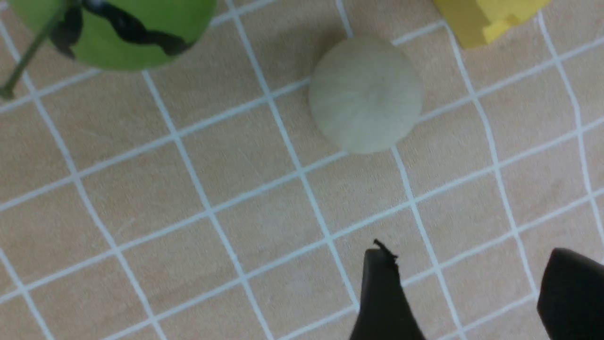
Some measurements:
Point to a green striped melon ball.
(113, 28)

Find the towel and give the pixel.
not found

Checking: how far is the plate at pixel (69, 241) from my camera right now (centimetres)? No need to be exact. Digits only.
not in frame

